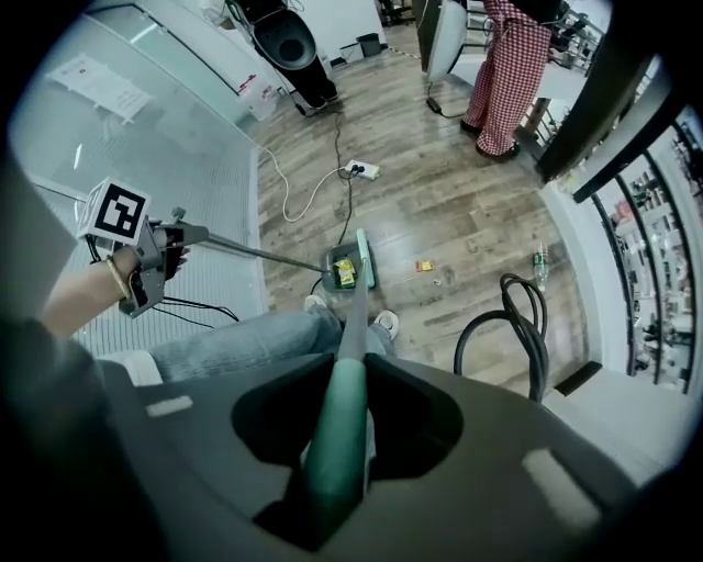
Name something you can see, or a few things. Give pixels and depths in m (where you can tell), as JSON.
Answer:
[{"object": "green broom handle", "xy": [341, 423]}, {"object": "dustpan", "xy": [345, 270], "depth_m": 0.792}]

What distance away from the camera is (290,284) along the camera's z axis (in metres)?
0.941

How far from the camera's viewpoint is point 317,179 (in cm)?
99.1

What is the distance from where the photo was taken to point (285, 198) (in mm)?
1066

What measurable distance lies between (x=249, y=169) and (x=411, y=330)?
177.2 centimetres

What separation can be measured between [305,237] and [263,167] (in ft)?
3.178

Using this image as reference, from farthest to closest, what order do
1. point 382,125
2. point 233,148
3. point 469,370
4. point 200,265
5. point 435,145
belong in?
1. point 233,148
2. point 382,125
3. point 435,145
4. point 200,265
5. point 469,370

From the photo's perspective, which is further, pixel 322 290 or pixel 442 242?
pixel 322 290

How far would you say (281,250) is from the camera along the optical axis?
1.002 meters

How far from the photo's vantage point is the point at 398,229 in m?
0.777

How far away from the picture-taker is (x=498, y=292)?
590mm

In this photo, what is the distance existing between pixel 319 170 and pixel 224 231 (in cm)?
72.7

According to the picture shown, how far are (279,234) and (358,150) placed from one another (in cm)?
75.1

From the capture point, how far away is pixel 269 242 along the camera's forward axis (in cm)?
105.1

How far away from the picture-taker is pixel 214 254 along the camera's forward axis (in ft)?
2.477

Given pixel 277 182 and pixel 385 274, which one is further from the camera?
pixel 277 182

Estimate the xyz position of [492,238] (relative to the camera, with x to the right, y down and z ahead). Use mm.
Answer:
(647, -167, 623)

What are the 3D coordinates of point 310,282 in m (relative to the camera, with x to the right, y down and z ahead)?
(-0.232, 0.043, 0.897)
